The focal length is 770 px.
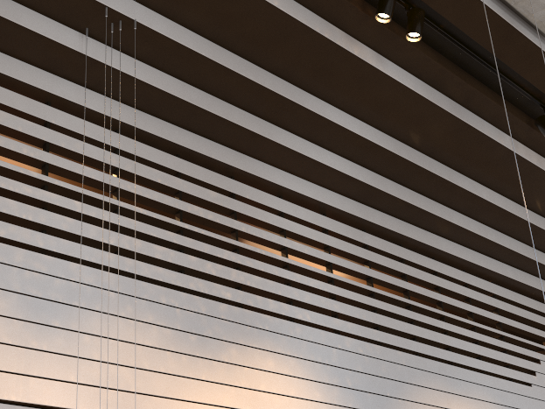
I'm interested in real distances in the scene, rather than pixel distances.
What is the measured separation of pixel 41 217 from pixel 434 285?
4803 mm

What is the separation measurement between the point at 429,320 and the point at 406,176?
1536mm

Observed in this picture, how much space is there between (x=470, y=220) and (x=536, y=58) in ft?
7.35

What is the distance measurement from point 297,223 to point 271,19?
6.52ft

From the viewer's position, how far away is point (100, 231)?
18.3 feet

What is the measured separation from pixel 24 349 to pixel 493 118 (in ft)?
16.7

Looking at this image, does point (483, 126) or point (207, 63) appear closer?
point (207, 63)

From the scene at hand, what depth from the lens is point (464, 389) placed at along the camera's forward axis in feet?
26.5

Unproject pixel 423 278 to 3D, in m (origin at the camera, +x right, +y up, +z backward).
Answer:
(1.65, -0.80, -8.44)

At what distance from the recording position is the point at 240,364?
5.98 metres

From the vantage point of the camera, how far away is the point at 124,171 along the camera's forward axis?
612cm

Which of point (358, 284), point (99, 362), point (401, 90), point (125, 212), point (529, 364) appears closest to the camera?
point (99, 362)

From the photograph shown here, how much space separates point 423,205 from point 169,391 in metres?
3.85

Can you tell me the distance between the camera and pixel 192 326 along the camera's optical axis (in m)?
5.81

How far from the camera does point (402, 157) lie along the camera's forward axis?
24.9ft

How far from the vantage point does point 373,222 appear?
7.95 metres

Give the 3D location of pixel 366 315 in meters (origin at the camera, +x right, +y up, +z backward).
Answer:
(0.90, -1.07, -7.38)

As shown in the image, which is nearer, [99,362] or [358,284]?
[99,362]

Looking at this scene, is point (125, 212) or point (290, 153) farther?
point (290, 153)

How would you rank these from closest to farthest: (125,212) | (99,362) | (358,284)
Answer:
(99,362) < (125,212) < (358,284)

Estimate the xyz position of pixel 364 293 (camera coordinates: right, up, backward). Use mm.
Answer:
(923, -893, -7714)

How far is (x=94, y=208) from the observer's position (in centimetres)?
563

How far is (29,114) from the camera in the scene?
571 centimetres
